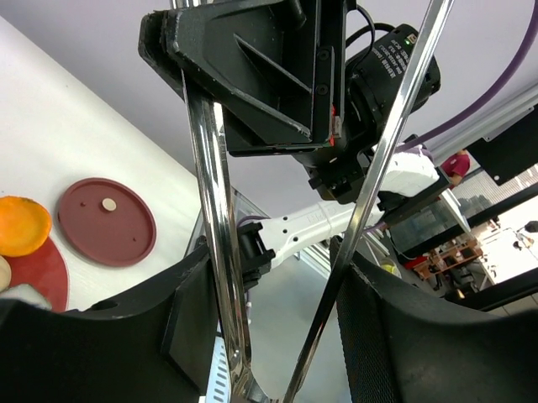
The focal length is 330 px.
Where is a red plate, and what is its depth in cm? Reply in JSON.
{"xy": [42, 269], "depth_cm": 36.0}
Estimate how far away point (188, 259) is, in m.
0.114
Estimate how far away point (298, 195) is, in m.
0.836
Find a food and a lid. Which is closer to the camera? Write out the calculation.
Food: pixel (25, 220), depth ~ 34.9 cm
Lid: pixel (105, 220), depth ~ 47.8 cm
Comparison: 34.9 < 47.8
Answer: food
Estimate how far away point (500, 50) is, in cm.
62.5
